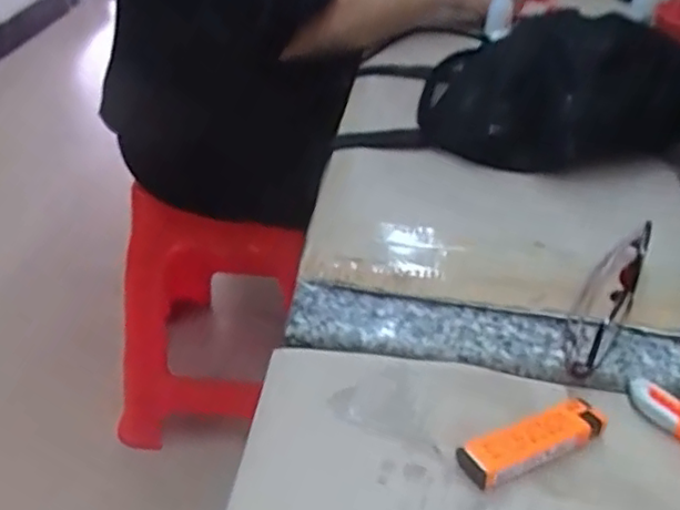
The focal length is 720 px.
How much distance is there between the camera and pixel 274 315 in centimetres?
148.6

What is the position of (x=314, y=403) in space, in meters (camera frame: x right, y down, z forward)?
(-0.014, 0.079, 0.380)

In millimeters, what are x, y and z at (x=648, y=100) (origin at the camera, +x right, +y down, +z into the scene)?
(236, -118, 551)

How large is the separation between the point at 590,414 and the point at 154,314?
0.794 metres

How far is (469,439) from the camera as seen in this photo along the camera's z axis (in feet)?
1.174

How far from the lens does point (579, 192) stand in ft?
1.833

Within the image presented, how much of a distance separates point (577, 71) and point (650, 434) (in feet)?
1.152

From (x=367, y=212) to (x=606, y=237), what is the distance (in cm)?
16.8

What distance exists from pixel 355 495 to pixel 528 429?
9.4 cm

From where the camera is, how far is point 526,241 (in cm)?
50.7

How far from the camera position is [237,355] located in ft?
5.123

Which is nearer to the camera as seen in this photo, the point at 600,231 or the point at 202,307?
the point at 600,231

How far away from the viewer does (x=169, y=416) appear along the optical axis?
117.1cm

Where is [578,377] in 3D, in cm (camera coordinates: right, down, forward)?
(13.5, 6.9, 40.5)

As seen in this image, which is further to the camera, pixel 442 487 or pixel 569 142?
pixel 569 142

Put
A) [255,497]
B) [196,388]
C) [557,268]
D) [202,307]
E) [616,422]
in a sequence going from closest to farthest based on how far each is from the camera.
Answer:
[255,497] < [616,422] < [557,268] < [196,388] < [202,307]

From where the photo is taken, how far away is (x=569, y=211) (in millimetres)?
534

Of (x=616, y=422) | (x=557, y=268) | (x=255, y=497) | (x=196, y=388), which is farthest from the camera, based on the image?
(x=196, y=388)

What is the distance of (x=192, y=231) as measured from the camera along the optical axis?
965 mm

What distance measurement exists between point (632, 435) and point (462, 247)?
0.162 m

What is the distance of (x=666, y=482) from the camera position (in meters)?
0.358

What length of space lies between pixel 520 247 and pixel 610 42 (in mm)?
191

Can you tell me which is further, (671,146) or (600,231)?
(671,146)
